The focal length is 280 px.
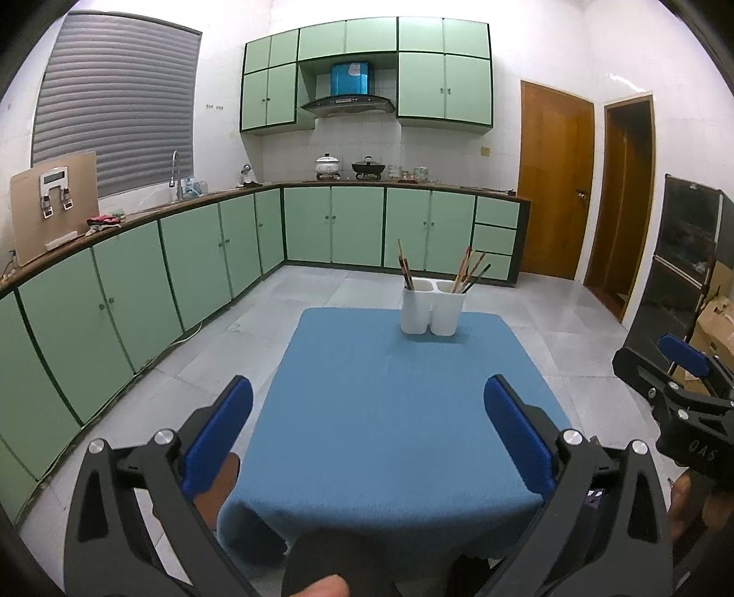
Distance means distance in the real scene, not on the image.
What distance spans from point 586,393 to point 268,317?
1.946 m

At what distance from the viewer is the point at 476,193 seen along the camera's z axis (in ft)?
6.596

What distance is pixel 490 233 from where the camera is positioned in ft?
6.960

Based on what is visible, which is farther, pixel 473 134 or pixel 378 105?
pixel 473 134

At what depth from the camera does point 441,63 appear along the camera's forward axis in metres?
1.640

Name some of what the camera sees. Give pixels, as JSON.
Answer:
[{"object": "white walls", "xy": [550, 41]}]

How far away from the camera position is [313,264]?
2631mm

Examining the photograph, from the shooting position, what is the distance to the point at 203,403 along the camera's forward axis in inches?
41.18

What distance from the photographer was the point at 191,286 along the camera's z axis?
4.731 ft

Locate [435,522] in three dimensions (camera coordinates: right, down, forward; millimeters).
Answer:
(89, 299, 288)

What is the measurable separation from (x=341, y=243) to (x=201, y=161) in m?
1.482

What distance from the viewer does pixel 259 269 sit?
85.94 inches

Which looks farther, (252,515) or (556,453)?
(252,515)

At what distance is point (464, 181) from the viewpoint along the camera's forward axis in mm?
2474

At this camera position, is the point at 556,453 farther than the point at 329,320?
No

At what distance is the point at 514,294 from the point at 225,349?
86.71 inches

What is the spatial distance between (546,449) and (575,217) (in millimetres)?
3256

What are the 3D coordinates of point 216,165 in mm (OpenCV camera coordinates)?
(-1380, -1227, 2072)
